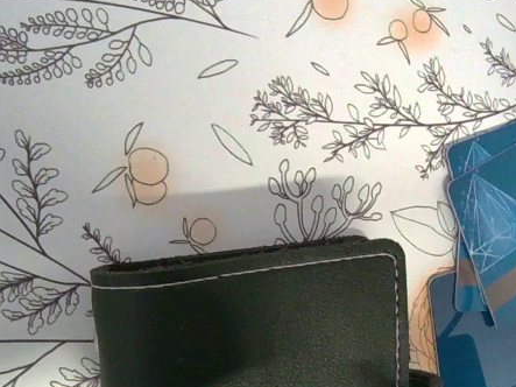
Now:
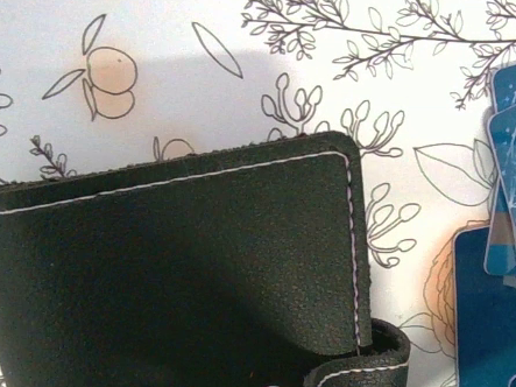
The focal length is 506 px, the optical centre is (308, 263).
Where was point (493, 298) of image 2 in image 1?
[464, 332]
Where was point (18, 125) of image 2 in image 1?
[72, 215]
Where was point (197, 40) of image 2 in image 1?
[215, 137]
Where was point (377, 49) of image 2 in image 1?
[356, 136]
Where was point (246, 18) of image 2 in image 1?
[253, 118]
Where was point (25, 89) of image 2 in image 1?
[78, 185]
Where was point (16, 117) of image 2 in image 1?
[71, 208]
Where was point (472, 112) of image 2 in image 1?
[433, 180]
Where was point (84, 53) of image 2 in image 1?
[126, 153]
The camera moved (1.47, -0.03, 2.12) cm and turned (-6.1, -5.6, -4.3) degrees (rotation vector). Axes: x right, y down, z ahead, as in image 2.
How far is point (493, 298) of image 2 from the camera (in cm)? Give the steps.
In image 1: (464, 332)
Lens distortion: small
With the camera's turn undone = (464, 332) rotated by (6.1, 5.6, 4.3) degrees = (514, 293)
Parallax in x = 514 - 493 = 21 px
Pixels from centre = 514 - 308 = 206 px
Depth = (focal length · move right - pixels from centre · move ahead) / parallax = (506 · 1.47 - 206 · 2.12) / 21 = (743.82 - 436.72) / 21 = 307.1 / 21 = 14.6 cm
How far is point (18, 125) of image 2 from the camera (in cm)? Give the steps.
In image 1: (72, 215)
Lens distortion: small
With the camera's turn undone = (72, 215) rotated by (6.1, 5.6, 4.3) degrees = (132, 147)
Parallax in x = 132 - 18 = 114 px
Pixels from centre = 132 - 308 = -176 px
Depth = (focal length · move right - pixels from centre · move ahead) / parallax = (506 · 1.47 - (-176) · 2.12) / 114 = (743.82 - (-373.12)) / 114 = 1116.94 / 114 = 9.8 cm
